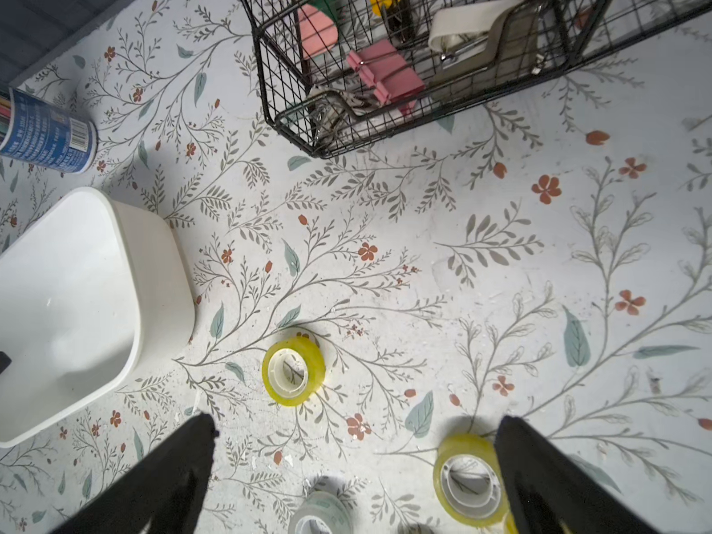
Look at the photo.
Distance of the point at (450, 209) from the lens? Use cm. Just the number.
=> 21.6
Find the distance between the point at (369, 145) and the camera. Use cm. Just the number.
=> 23.9
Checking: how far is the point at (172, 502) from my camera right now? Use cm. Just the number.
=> 8.0
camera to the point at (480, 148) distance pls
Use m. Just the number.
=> 0.210
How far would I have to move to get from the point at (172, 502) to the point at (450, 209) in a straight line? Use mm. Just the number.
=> 204
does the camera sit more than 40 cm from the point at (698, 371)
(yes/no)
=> No
